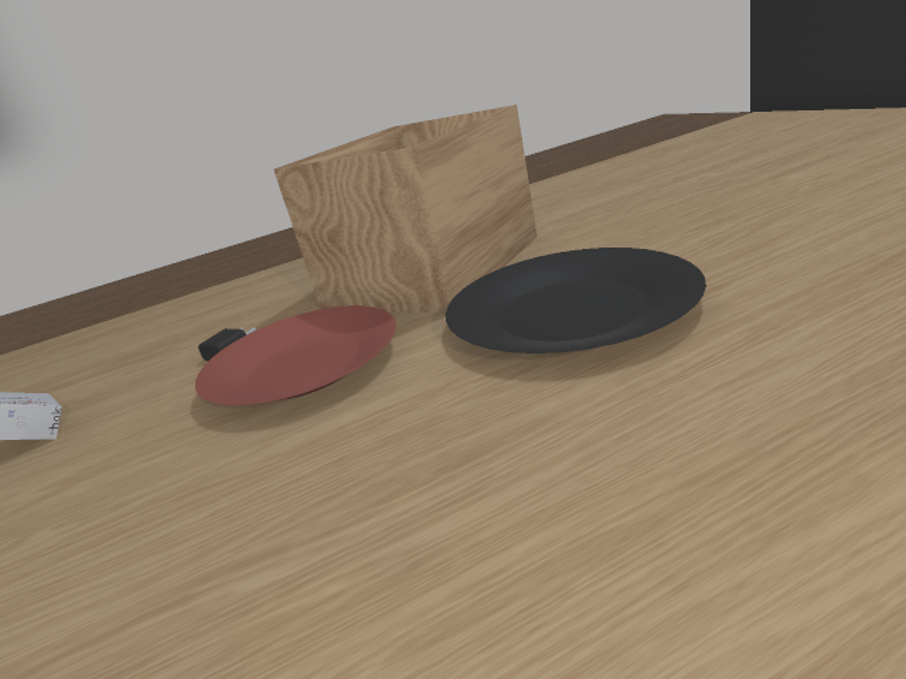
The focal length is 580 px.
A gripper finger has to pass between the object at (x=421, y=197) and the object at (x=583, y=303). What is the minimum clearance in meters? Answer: 0.007
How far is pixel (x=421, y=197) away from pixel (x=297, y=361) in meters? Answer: 0.195
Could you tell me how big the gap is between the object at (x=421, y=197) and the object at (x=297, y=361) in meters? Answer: 0.029
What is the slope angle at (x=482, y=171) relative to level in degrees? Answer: 90
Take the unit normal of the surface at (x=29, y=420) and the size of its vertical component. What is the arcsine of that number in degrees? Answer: 0
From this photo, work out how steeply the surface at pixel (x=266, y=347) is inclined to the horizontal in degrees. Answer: 23
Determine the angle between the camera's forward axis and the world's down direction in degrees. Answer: 65
